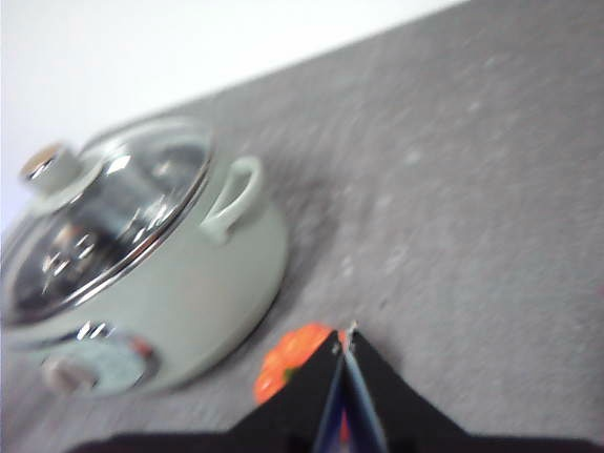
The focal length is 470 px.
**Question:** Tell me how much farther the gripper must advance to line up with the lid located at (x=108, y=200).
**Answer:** The lid located at (x=108, y=200): 288mm.

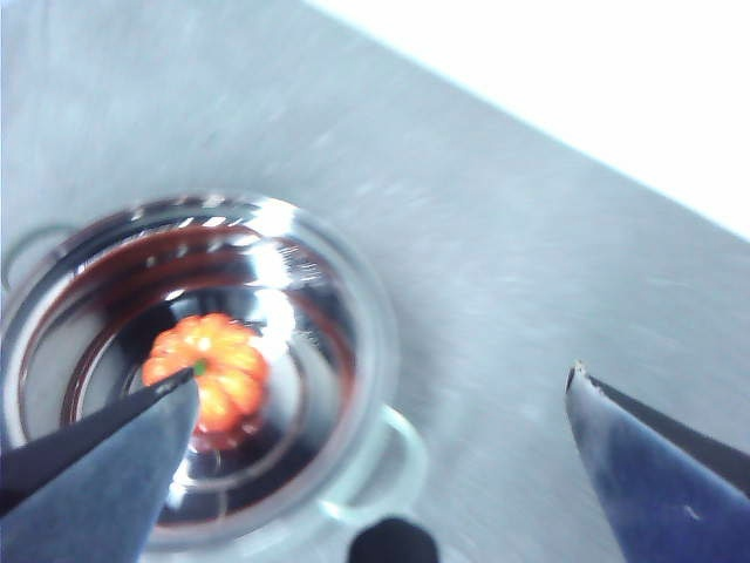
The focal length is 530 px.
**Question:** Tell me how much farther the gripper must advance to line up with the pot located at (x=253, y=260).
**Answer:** The pot located at (x=253, y=260): 261mm.

